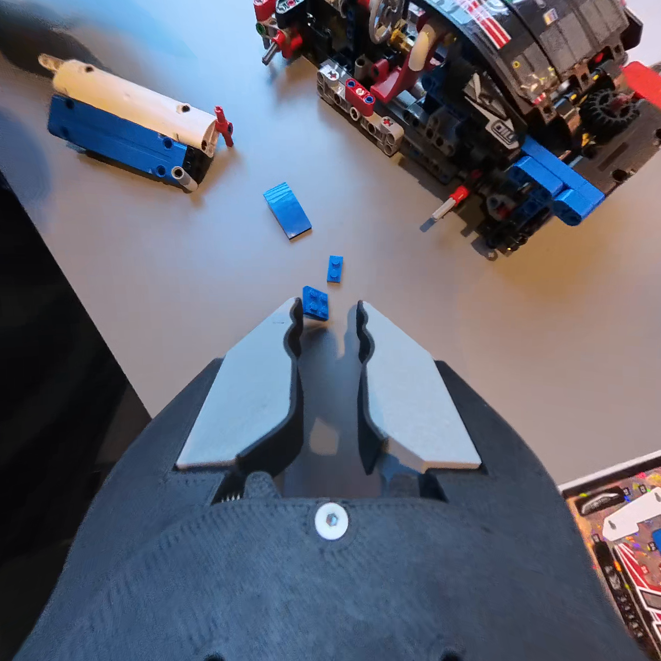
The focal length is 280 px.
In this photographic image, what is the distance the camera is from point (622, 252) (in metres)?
0.17

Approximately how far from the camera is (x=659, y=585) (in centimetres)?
12.9

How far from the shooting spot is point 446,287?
16.3 cm

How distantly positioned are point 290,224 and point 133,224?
10.0 centimetres

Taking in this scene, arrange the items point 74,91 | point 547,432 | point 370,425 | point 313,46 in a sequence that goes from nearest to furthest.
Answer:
point 370,425
point 547,432
point 74,91
point 313,46

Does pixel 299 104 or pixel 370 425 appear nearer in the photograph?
pixel 370 425

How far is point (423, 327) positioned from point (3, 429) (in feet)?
0.80

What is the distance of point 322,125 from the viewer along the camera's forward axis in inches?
7.41

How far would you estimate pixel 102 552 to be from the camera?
0.160ft

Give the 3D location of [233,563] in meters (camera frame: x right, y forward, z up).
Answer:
(-0.016, 0.045, -0.037)

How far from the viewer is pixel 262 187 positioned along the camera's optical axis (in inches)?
7.05

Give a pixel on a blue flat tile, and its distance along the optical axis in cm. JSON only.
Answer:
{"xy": [287, 210], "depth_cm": 16.8}

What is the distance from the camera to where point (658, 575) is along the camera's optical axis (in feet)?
0.43

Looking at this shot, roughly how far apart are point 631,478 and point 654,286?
0.355 ft

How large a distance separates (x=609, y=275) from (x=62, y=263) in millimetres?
328

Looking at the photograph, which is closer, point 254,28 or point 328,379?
point 328,379

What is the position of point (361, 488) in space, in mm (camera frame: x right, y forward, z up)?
(16, 141, -80)

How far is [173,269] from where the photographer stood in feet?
0.55
